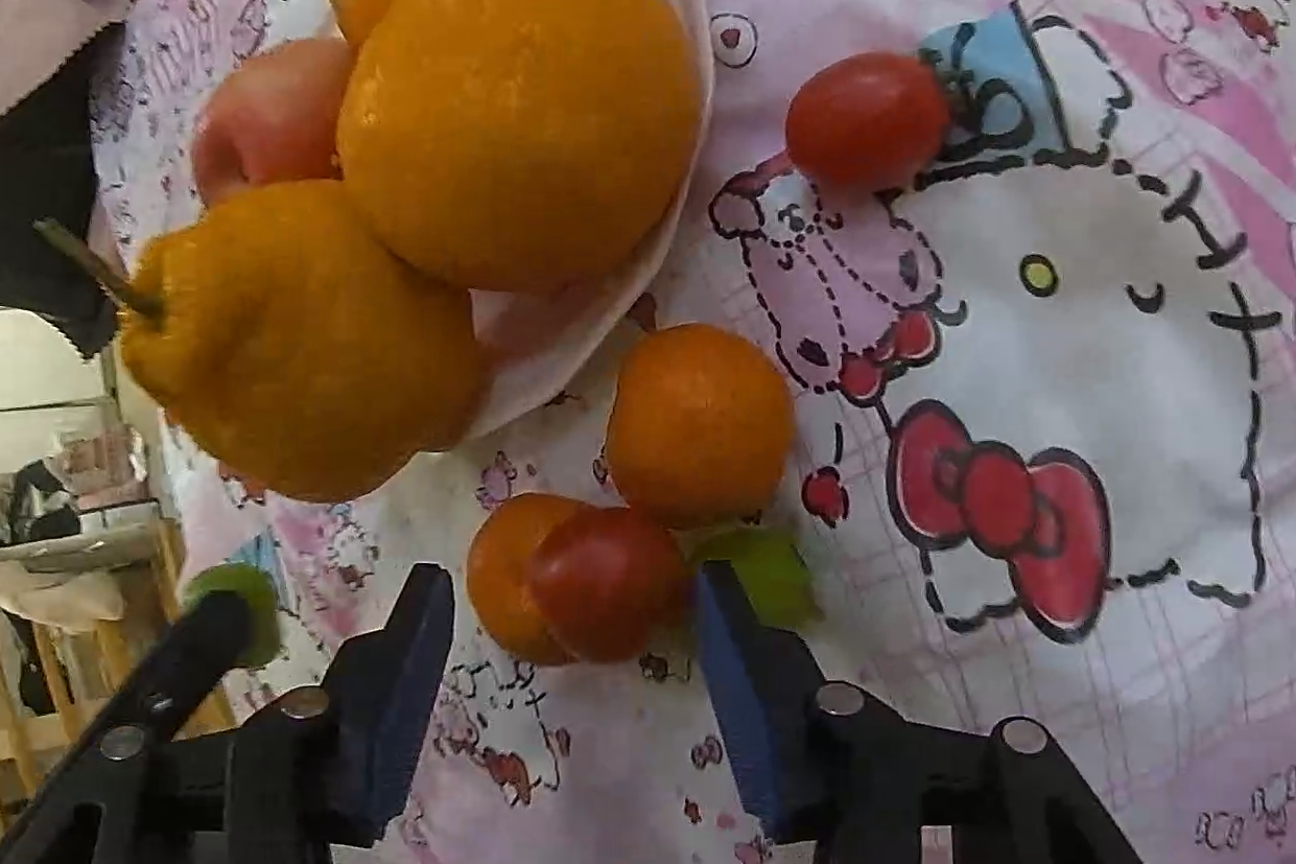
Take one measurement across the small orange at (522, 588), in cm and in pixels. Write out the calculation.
Physical span ≈ 4.3 cm
Edges: (517, 659), (529, 493)
Span in pixels = √((529 − 517)² + (659 − 493)²) = 166 px
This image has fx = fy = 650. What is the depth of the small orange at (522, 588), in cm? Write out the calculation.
Distance from the camera = focal length × physical span ÷ span in pixels = 650 × 4.3 ÷ 166 = 16.8 cm
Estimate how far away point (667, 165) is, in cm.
11.3
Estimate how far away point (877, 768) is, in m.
0.06
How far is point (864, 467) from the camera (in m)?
0.13
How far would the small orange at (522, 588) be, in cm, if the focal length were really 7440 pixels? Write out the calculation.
Distance from the camera = focal length × physical span ÷ span in pixels = 7440 × 4.3 ÷ 166 = 192.7 cm
